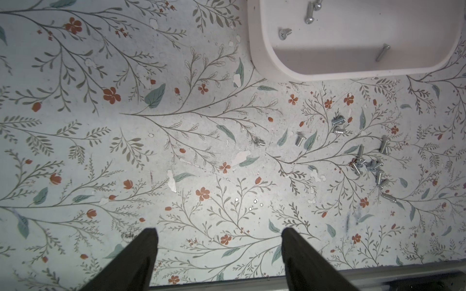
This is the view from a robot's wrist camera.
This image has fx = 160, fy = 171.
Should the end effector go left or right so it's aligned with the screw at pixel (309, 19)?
right
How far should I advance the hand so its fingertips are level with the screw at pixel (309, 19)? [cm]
19.5
